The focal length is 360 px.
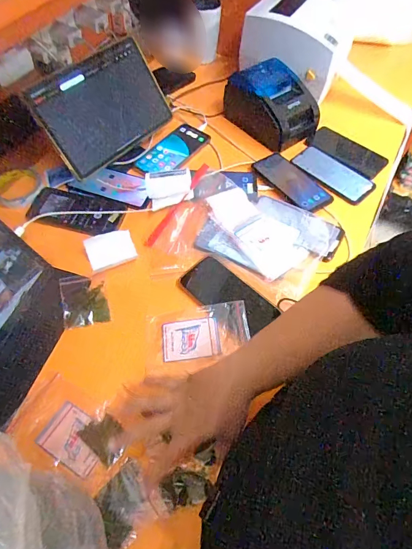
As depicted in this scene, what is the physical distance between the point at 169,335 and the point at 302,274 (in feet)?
0.795

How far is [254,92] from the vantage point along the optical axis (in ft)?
2.476

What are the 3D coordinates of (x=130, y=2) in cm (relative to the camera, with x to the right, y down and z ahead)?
(-18.7, -67.8, 90.7)

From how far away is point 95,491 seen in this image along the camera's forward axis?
441 mm

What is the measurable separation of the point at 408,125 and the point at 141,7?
709 millimetres

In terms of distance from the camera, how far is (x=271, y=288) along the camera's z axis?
58.8cm

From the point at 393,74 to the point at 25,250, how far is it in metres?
1.381

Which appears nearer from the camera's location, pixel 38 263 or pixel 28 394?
pixel 28 394

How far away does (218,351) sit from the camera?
53.7 centimetres

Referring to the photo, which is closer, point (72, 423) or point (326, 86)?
point (72, 423)

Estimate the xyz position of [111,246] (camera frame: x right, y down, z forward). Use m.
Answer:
(-0.161, -0.047, 0.620)

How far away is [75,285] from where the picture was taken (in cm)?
59.6

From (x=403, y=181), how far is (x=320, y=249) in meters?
1.268

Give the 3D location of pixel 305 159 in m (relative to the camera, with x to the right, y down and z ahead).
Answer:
(0.207, -0.241, 0.762)

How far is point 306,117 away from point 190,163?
26.8 centimetres

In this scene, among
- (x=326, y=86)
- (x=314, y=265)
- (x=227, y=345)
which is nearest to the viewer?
(x=227, y=345)

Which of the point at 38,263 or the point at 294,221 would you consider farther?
the point at 294,221

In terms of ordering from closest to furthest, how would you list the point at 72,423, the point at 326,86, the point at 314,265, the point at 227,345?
the point at 72,423
the point at 227,345
the point at 314,265
the point at 326,86

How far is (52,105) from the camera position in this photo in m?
0.630

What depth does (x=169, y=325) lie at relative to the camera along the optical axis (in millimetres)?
561

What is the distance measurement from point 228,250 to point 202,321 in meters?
0.140

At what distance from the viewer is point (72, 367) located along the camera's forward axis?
52.9cm

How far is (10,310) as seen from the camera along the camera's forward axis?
0.548m
